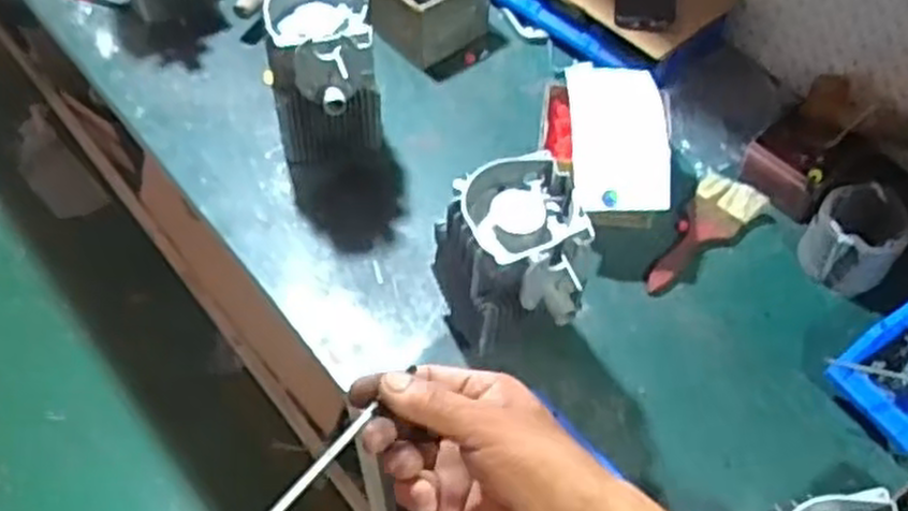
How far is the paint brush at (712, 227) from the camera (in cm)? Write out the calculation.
Opposite edges: (647, 293), (760, 192)
True size parallel to the image plane ≈ 18.6 cm
Size in the image = √((760 - 647)² + (293 - 192)²) = 152 px
Focal length ≈ 840 px
Distance = focal length × true size / size in the image = 840 × 18.6 / 152 = 102.8 cm
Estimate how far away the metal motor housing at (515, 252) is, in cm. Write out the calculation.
Opposite edges: (488, 162), (488, 350)
True size parallel to the image plane ≈ 19.7 cm
Size in the image = 350 - 162 = 188 px
Distance = focal length × true size / size in the image = 840 × 19.7 / 188 = 88.0 cm
